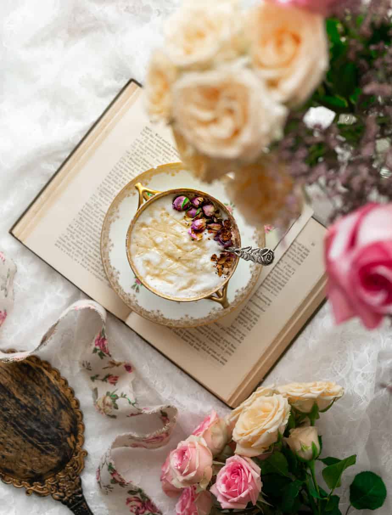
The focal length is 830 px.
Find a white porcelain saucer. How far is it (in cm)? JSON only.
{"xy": [127, 275], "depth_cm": 76.8}
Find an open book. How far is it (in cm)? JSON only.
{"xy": [80, 256], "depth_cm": 79.9}
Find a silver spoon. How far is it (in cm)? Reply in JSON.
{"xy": [254, 254], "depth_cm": 74.4}
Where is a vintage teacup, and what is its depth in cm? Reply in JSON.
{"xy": [182, 244], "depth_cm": 73.9}
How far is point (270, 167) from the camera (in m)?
0.489
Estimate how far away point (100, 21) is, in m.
0.806
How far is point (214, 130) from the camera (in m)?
0.466
